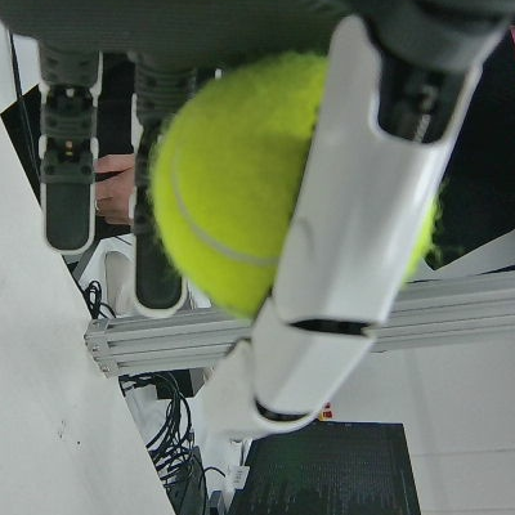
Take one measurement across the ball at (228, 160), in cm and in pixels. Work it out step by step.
True size ≈ 4.2 cm
Opposite edges: (195, 286), (254, 63)
Size in the image = √((254 − 195)² + (286 − 63)²) = 231 px
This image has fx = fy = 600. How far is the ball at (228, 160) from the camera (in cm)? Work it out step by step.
Distance from the camera = focal length × true size ÷ size in the image = 600 × 4.2 ÷ 231 = 10.9 cm
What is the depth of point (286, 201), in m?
0.10
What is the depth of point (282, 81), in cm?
10.1
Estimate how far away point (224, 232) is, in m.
0.10
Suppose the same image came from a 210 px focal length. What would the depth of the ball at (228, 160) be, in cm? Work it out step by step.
Distance from the camera = focal length × true size ÷ size in the image = 210 × 4.2 ÷ 231 = 3.8 cm
